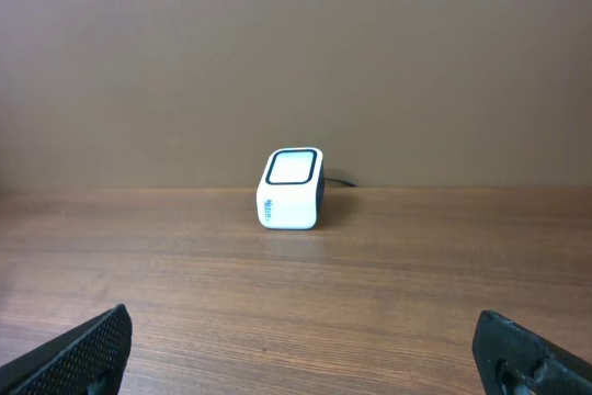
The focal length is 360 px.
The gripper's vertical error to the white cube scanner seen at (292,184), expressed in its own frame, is 0.128 m down.
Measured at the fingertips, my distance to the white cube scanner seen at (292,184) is 0.425 m.
